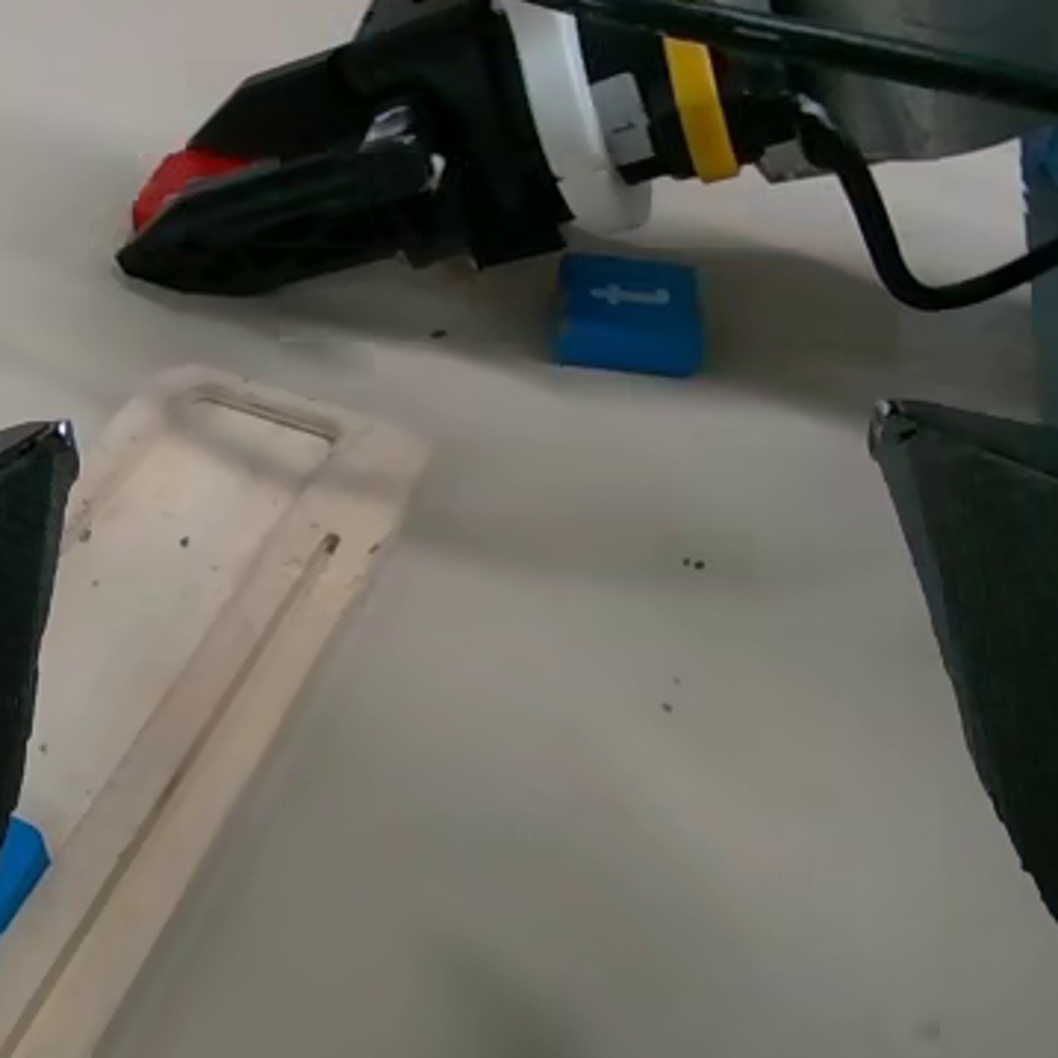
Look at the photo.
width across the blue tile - 3 centimetres.
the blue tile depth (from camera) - 25 centimetres.
